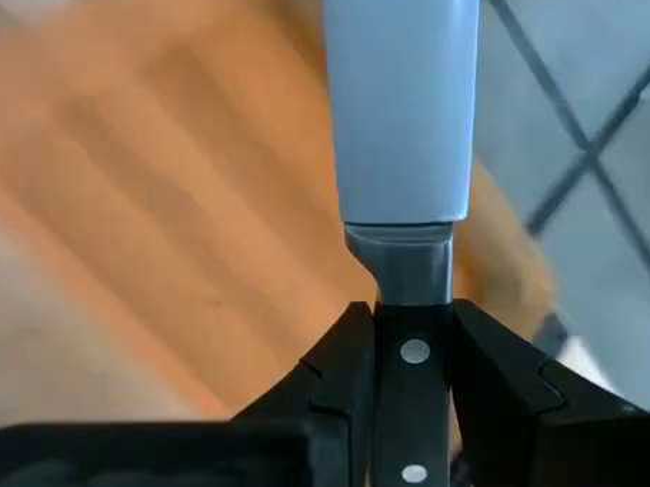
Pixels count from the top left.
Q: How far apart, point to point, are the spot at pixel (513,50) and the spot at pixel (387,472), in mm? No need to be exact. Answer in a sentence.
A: Measured point to point, the spot at pixel (513,50) and the spot at pixel (387,472) are 1784mm apart.
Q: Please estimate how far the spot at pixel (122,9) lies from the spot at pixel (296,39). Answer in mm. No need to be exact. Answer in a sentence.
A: From the spot at pixel (122,9) to the spot at pixel (296,39) it is 93mm.
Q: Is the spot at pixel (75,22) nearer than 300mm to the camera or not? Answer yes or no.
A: yes
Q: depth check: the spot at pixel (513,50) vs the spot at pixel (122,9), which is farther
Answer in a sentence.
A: In this photo, of the spot at pixel (513,50) and the spot at pixel (122,9), the more distant one is the spot at pixel (513,50).
